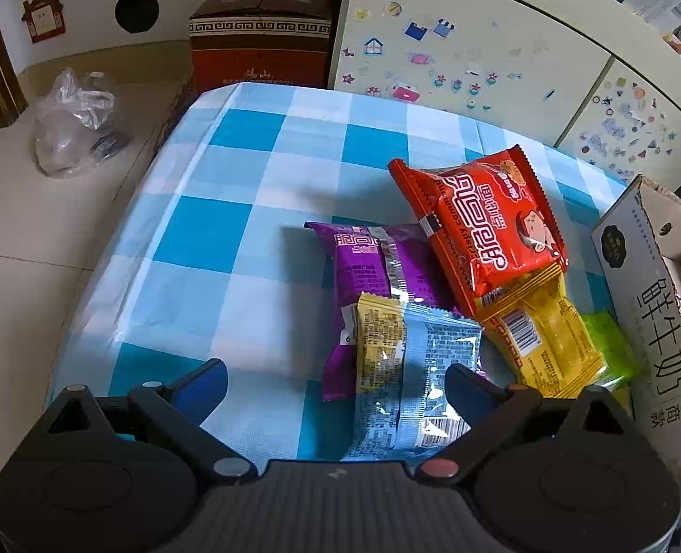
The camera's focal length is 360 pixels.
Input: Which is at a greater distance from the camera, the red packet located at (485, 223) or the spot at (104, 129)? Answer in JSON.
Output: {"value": "spot at (104, 129)"}
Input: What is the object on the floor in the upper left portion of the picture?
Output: It is a crumpled, translucent plastic bag.
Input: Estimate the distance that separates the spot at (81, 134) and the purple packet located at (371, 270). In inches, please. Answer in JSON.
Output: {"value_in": 25.7}
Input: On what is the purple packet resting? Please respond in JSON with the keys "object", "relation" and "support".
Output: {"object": "purple packet", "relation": "on", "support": "checked tablecloth"}
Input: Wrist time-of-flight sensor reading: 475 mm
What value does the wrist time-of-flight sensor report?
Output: 475 mm
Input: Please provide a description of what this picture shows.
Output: The picture shows a black gripper in front of a table with a blue and white checked covering, on which several colourful snack packets lie beside an open box.
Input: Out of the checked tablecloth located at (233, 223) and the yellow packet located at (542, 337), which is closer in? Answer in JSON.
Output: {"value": "yellow packet"}
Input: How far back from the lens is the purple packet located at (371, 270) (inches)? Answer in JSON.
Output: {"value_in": 7.0}
